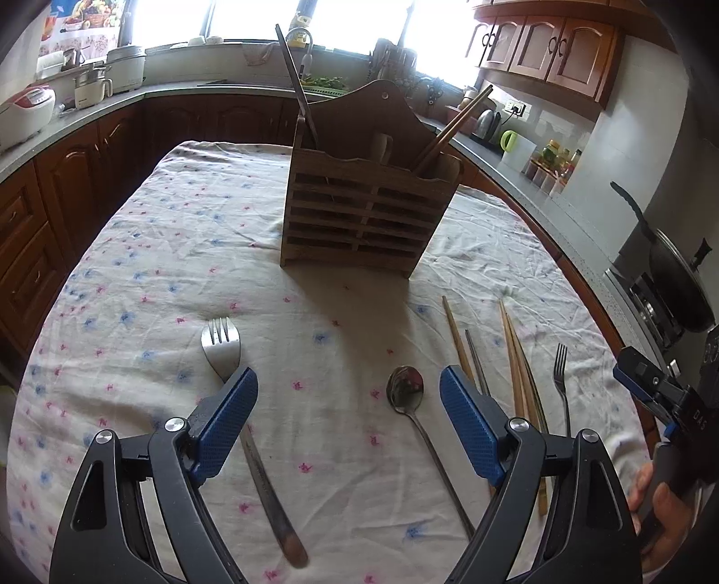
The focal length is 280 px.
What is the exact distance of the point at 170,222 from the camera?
264mm

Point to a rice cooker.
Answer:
(25,112)

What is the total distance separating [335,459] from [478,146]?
1390mm

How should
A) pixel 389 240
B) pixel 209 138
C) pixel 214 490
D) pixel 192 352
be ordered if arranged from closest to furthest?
pixel 214 490, pixel 192 352, pixel 389 240, pixel 209 138

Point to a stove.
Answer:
(654, 308)

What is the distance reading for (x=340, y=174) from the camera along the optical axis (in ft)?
0.664

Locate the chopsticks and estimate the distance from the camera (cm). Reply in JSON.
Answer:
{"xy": [517, 360], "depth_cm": 25.2}

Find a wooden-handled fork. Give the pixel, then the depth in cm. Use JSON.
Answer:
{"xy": [223, 344], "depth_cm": 17.6}

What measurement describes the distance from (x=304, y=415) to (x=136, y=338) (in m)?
0.140

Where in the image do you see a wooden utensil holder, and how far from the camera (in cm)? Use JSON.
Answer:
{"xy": [364, 211], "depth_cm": 23.1}

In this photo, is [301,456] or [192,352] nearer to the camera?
[301,456]

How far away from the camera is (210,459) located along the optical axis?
2.59 inches

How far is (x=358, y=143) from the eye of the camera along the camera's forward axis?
0.234m

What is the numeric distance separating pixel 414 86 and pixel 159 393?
1.718 meters

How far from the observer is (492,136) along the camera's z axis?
1.138 meters

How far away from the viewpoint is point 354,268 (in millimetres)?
283

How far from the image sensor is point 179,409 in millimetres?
145

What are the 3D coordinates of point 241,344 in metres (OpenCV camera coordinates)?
(-0.077, 0.036, 0.193)

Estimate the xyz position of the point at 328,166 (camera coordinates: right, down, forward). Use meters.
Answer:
(-0.013, -0.098, 0.196)

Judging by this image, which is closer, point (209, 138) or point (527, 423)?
point (527, 423)

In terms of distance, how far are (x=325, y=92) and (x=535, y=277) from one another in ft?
3.889

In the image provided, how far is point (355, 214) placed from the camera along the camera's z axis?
0.232 m

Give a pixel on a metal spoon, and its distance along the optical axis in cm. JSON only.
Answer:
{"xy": [407, 389], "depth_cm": 19.1}
